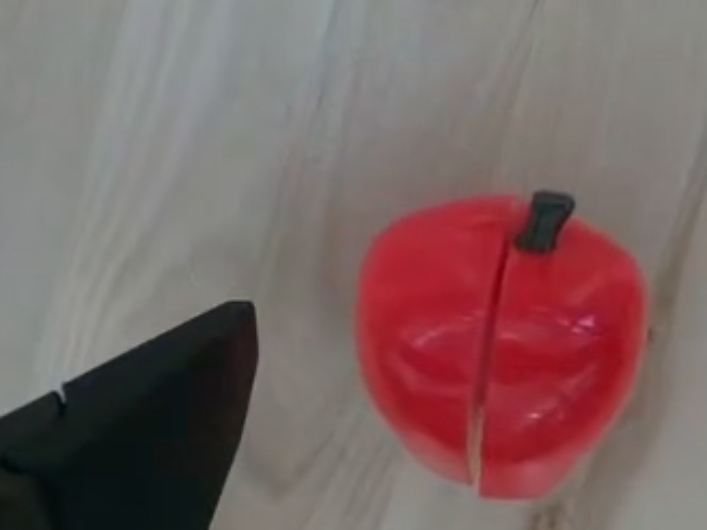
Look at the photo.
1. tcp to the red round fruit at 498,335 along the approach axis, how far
About 0.3in along the axis.
